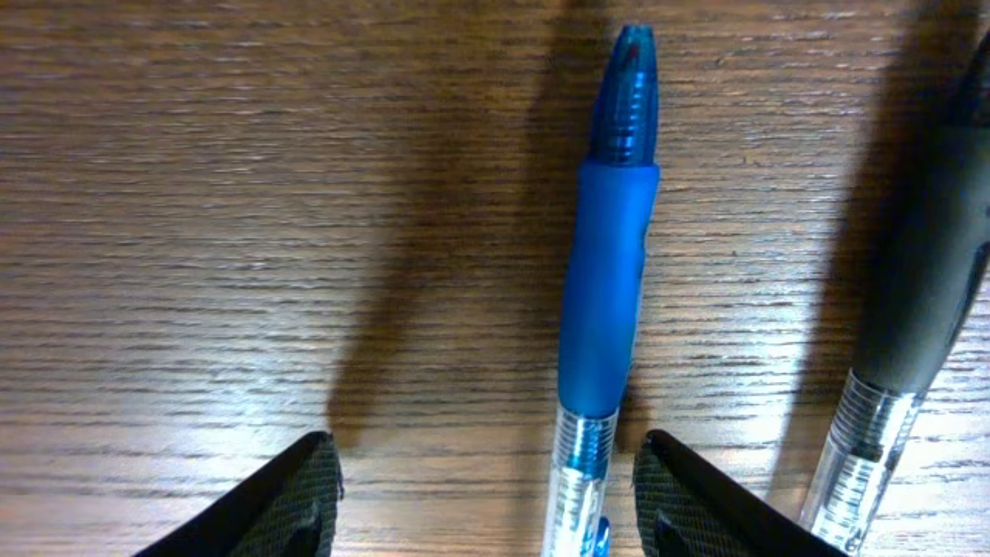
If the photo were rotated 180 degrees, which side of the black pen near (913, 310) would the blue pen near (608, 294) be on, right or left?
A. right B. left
A. right
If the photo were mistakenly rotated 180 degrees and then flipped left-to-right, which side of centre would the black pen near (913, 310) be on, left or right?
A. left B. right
B. right
